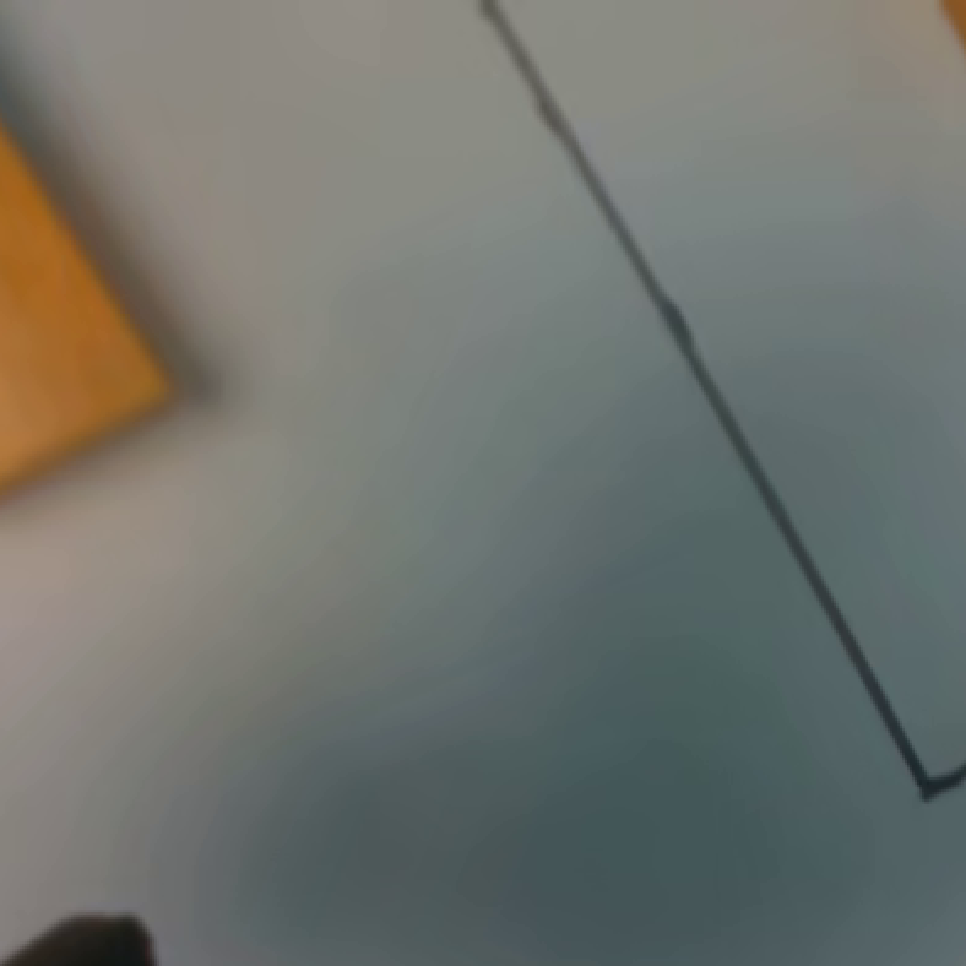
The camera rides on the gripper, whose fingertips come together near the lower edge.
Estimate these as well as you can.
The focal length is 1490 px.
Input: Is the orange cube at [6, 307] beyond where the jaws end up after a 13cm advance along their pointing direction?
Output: Nope.
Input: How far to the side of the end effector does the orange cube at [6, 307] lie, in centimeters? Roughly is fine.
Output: 9 to the left
